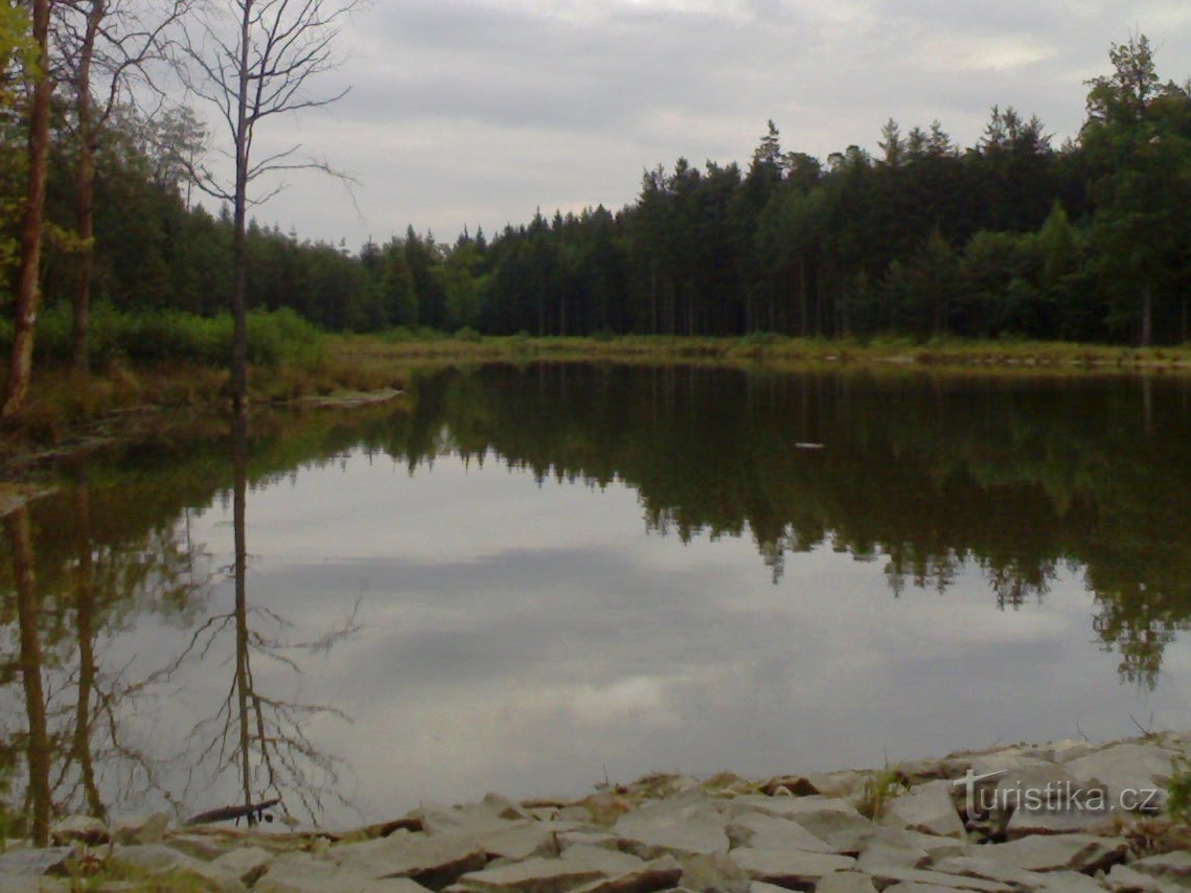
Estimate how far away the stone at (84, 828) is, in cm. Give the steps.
Edges: (52, 830), (110, 831)
Actual span ~ 21.4 cm
Span in pixels = sqrt((110 - 52)**2 + (831 - 830)**2) = 58 px
Focal length ~ 1260 px
Distance from the camera = focal length * actual span / span in pixels = 1260 * 21.4 / 58 = 464.9 cm
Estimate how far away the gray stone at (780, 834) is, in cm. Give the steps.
Edges: (728, 836), (828, 844)
Actual span ~ 35.2 cm
Span in pixels = sqrt((828 - 728)**2 + (844 - 836)**2) = 100 px
Distance from the camera = focal length * actual span / span in pixels = 1260 * 35.2 / 100 = 443.5 cm
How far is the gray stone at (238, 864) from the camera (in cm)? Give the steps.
Edges: (210, 864), (270, 864)
Actual span ~ 19.9 cm
Span in pixels = 270 - 210 = 60 px
Distance from the camera = focal length * actual span / span in pixels = 1260 * 19.9 / 60 = 417.9 cm
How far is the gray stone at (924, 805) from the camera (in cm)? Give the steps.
Edges: (884, 816), (959, 816)
Actual span ~ 28.1 cm
Span in pixels = 959 - 884 = 75 px
Distance from the camera = focal length * actual span / span in pixels = 1260 * 28.1 / 75 = 472.1 cm
